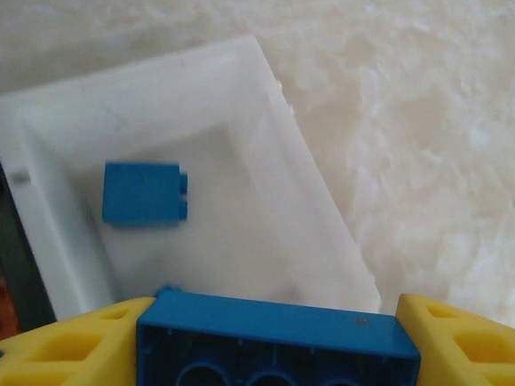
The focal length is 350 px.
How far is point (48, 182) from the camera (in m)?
0.145
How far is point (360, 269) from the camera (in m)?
0.157
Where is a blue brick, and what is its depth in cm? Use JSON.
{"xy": [277, 346], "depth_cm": 7.2}
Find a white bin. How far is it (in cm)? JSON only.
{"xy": [295, 177], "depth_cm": 16.8}
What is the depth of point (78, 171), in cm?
20.2
